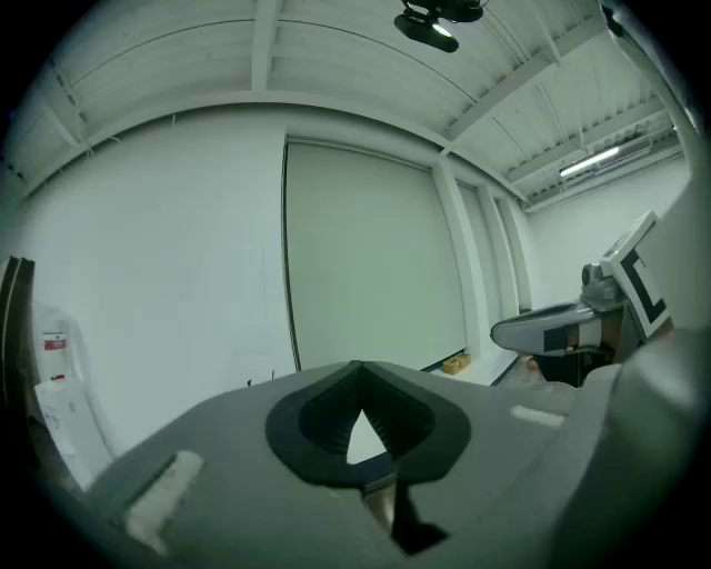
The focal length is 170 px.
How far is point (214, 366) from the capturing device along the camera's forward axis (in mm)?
605

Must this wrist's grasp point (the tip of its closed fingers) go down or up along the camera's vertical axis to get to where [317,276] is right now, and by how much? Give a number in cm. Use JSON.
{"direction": "up", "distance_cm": 8.5}

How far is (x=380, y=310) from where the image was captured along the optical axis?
1.11 meters

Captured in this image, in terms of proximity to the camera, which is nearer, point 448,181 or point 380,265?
point 380,265

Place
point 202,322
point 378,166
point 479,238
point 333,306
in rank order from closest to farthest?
point 202,322 → point 333,306 → point 378,166 → point 479,238

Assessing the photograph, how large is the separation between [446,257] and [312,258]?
3.876 ft

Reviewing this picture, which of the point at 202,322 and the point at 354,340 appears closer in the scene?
the point at 202,322

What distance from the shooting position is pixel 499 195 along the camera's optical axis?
208.4 centimetres

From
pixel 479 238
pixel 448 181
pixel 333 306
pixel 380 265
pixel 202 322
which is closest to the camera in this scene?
pixel 202 322

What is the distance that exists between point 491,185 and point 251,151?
2.99 meters

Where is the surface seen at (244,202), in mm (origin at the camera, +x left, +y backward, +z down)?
(599, -759, -425)

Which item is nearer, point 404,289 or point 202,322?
point 202,322

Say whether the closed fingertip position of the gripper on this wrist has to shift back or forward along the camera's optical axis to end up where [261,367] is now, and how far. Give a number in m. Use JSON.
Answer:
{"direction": "forward", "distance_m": 0.580}

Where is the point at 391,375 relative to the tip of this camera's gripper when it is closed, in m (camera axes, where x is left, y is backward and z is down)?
(-0.012, 0.025, -0.001)

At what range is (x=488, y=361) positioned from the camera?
1295mm

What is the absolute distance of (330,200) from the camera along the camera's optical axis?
1.09 meters

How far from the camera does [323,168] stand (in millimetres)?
1108

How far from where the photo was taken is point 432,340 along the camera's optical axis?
1246mm

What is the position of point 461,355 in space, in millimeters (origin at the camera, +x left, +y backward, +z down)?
(-965, -1308, 675)

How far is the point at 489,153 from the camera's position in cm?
147.9

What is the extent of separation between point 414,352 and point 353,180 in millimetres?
1404

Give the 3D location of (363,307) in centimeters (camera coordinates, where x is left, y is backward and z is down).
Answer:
(-5.1, -107.3, 16.8)

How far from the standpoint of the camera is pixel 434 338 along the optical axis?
1256 mm

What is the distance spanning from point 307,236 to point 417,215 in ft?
3.18

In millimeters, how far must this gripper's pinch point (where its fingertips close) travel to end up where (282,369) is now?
808

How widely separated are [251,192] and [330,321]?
0.88 meters

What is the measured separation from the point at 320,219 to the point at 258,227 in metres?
0.41
